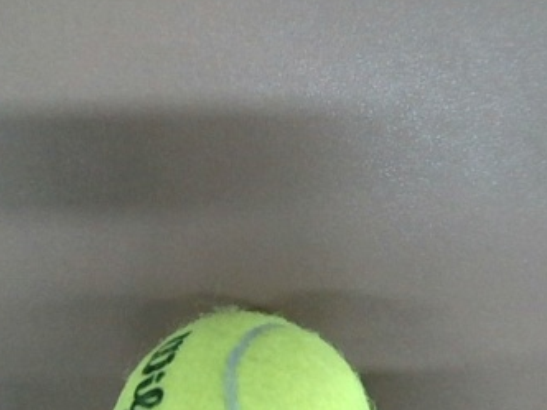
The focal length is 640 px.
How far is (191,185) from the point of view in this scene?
183 millimetres

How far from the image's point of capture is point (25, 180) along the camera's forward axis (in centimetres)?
18.3

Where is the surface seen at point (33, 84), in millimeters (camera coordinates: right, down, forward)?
(-67, -33, 180)

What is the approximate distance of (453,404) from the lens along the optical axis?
189 mm

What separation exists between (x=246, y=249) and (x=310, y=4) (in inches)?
2.80

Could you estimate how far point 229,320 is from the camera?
158mm

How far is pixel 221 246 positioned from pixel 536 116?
0.320 feet

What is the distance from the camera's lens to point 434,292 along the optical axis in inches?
7.30

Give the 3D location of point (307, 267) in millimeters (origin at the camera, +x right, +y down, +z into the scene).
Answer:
(10, 18, 185)

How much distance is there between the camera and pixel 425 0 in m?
0.177

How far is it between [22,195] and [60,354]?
0.048 metres

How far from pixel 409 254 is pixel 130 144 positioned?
8.6 centimetres

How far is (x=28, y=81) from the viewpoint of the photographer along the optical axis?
0.180 meters

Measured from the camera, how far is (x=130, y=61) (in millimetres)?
179

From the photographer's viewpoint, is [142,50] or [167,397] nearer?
[167,397]

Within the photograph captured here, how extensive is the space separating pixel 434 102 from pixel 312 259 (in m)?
0.056

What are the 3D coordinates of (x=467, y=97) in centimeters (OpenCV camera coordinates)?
(5.5, -3.0, 17.9)

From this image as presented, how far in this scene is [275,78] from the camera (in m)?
0.179

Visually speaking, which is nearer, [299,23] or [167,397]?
[167,397]

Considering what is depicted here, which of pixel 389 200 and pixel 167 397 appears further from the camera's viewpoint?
pixel 389 200

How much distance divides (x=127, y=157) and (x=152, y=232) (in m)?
0.023
